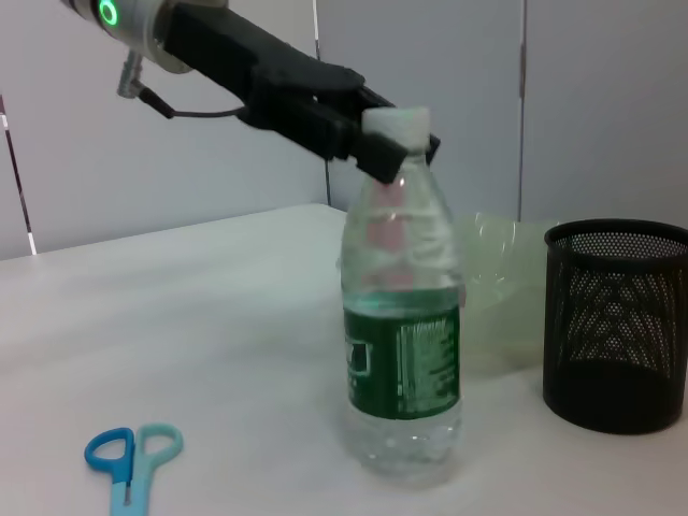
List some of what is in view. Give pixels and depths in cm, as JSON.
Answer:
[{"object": "bottle", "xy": [400, 356], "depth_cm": 31.3}]

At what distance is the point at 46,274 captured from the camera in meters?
0.696

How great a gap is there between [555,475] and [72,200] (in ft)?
2.198

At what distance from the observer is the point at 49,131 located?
0.771 metres

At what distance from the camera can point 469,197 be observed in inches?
26.66

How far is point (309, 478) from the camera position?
13.51 inches

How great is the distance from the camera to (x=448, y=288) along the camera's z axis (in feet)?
1.016

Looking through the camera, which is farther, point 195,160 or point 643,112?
point 195,160

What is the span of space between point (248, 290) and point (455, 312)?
337 mm

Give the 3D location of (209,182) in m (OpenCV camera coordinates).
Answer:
(-0.191, -0.104, 0.875)

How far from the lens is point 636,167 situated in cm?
49.7

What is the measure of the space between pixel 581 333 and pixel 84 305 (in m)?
0.442

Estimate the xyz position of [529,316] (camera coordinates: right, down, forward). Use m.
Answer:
(0.118, 0.038, 0.433)

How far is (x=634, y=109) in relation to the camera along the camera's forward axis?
489 millimetres

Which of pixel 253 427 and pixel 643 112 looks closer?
pixel 253 427

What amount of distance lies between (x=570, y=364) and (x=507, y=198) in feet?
0.928

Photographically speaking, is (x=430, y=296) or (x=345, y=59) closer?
(x=430, y=296)

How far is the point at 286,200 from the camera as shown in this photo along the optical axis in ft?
3.074
